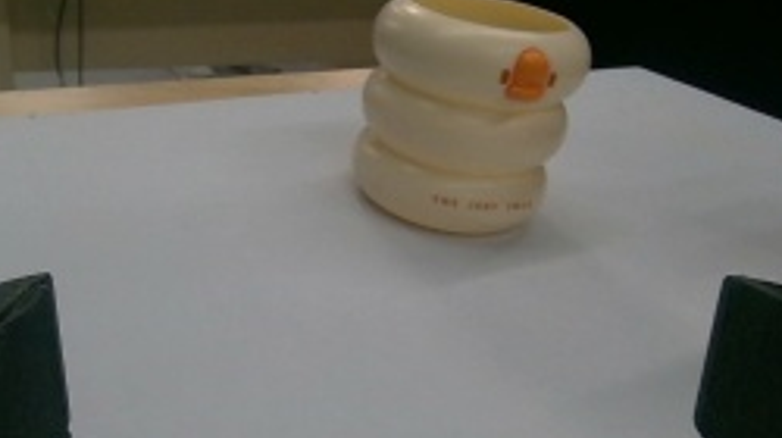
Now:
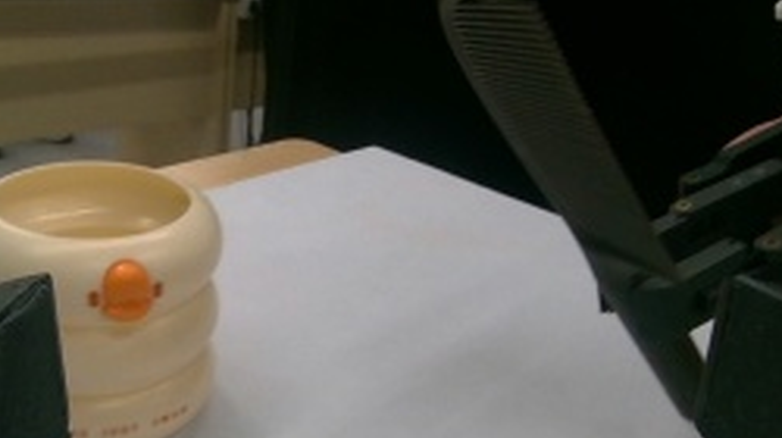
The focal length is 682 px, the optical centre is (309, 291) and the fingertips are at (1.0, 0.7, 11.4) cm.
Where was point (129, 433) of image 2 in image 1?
[489, 210]
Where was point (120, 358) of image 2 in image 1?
[491, 143]
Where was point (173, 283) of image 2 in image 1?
[563, 77]
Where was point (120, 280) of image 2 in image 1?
[528, 64]
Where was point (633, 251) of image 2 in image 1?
out of view
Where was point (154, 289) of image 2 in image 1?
[550, 78]
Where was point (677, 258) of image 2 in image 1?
out of view
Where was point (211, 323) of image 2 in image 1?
[559, 142]
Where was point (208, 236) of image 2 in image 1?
[585, 49]
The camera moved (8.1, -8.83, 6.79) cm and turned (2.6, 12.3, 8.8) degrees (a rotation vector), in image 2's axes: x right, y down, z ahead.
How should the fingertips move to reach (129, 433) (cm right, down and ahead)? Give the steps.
Match in image 1: (489, 210)
Lens distortion: small
Corrected for the turn = (489, 210) rotated by (-2.6, -12.3, -8.8) degrees = (327, 229)
Shift in y = 229 - 433 = -204 px
Pixels from centre = 229 - 291 = -62 px
Depth = (focal length * move down - pixels from centre * move ahead) / shift = (682 * (-8.83) - (-62) * 6.79) / (-204) = (-6022.06 - (-420.98)) / (-204) = -5601.08 / (-204) = 27.5 cm
Right of the camera = (x - centre x) * depth / focal length = (129 - 309) * 27.5 / 682 = -7.3 cm
Down from the camera = (y - centre y) * depth / focal length = (433 - 291) * 27.5 / 682 = 5.7 cm
Offset = (right, down, depth) - fingertips = (-7.3, 5.7, 27.5) - (1.0, 0.7, 11.4) = (-8.3, 5.0, 16.1) cm
Between the fingers? no
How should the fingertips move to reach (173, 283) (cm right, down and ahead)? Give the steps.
Match in image 1: (563, 77)
Lens distortion: small
Corrected for the turn = (563, 77) rotated by (-2.6, -12.3, -8.8) degrees = (374, 97)
Shift in x = 374 - 173 = 201 px
Pixels from centre = 374 - 309 = 65 px
Depth = (focal length * move right - pixels from centre * move ahead) / shift = (682 * 8.1 - 65 * 6.79) / 201 = (5524.2 - 441.35) / 201 = 5082.85 / 201 = 25.3 cm
Right of the camera = (x - centre x) * depth / focal length = (173 - 309) * 25.3 / 682 = -5.0 cm
Down from the camera = (y - centre y) * depth / focal length = (283 - 291) * 25.3 / 682 = -0.3 cm
Offset = (right, down, depth) - fingertips = (-5.0, -0.3, 25.3) - (1.0, 0.7, 11.4) = (-6.0, -1.0, 13.9) cm
Between the fingers? no
